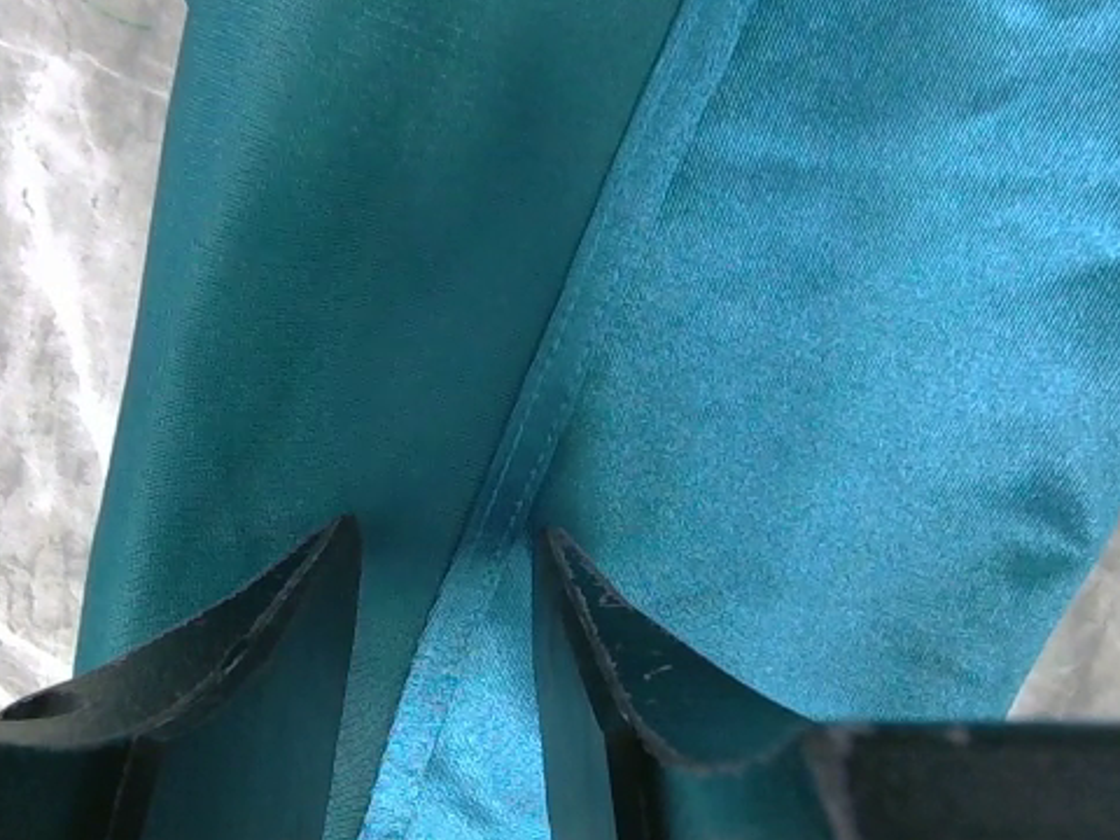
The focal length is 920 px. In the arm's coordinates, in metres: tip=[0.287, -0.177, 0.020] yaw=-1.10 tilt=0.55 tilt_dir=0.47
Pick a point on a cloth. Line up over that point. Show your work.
Cloth: pixel (750, 232)
Going straight down, the gripper lands at: (444, 537)
Error right in the image ≈ 0.047 m
Error up in the image ≈ 0.050 m
Image right, in the arm's axes = (cos(yaw), sin(yaw)) = (cos(-1.10), sin(-1.10)) = (0.454, -0.891)
Image up, in the arm's axes = (-sin(yaw), cos(yaw)) = (0.891, 0.454)
Move = error right × image right + error up × image up = 0.047 × (0.454, -0.891) + 0.050 × (0.891, 0.454) = (0.066, -0.019) m
Target = tip + move = (0.287, -0.177) + (0.066, -0.019) = (0.353, -0.196) m
Distance to move = √(0.066² + (-0.019)²) = 0.069 m
Lined up before moving (within 0.02 m)? 0.069 ≥ 0.02, so no
